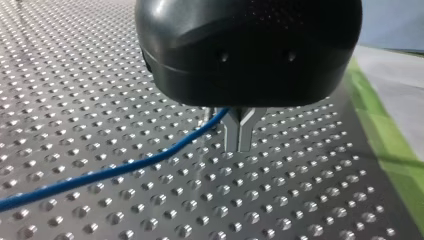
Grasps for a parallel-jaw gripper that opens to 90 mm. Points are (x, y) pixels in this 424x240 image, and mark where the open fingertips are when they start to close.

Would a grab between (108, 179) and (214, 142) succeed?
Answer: Yes

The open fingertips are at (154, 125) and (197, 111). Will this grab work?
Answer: No

